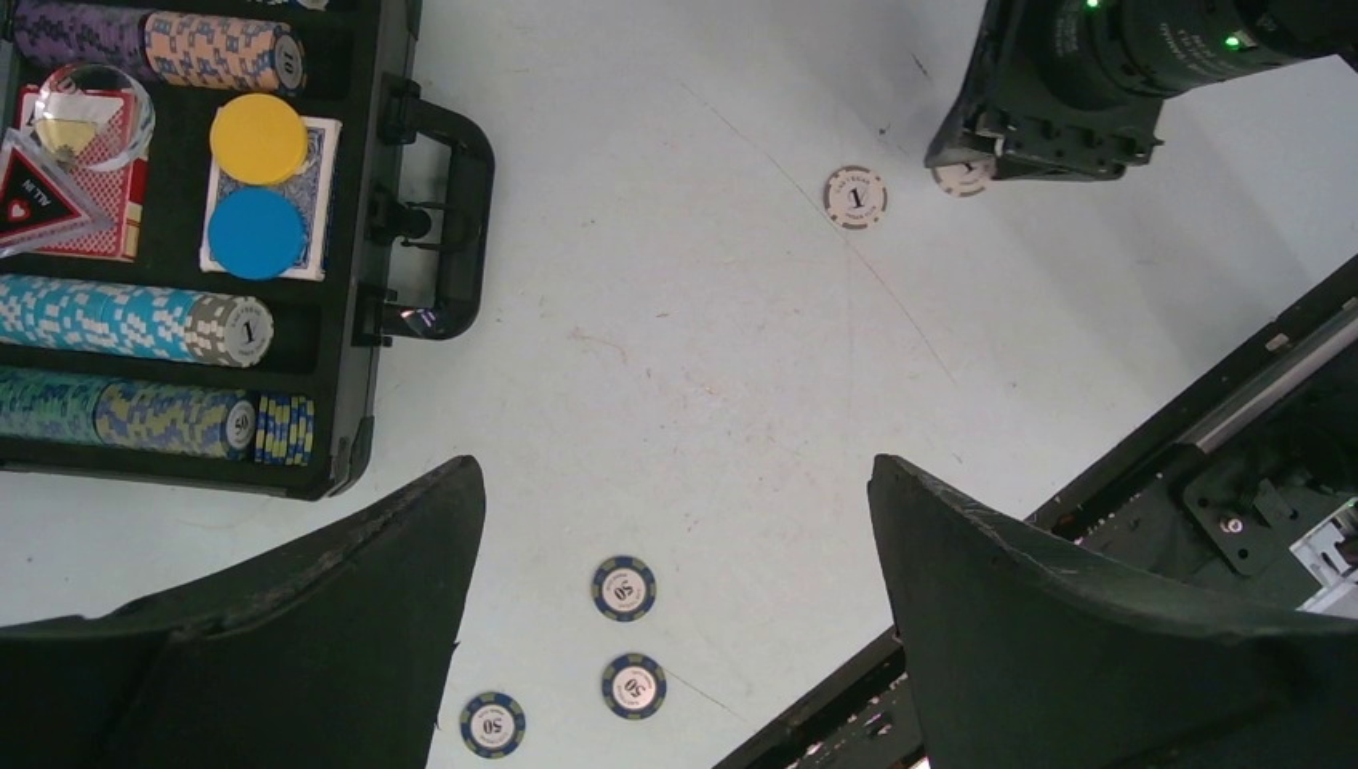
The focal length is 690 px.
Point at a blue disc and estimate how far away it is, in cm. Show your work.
Pixel: (257, 239)
Endpoints: (208, 233), (303, 233)
Span in pixels = 303 - 208 = 95 px
Physical span ~ 5.0 cm
Depth = focal length * physical span / span in pixels = 690 * 5.0 / 95 = 36.3 cm
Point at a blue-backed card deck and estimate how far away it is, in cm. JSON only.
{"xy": [308, 185], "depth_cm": 37.8}
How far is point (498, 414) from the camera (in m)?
0.43
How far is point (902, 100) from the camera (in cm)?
44.2
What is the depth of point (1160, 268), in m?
0.44
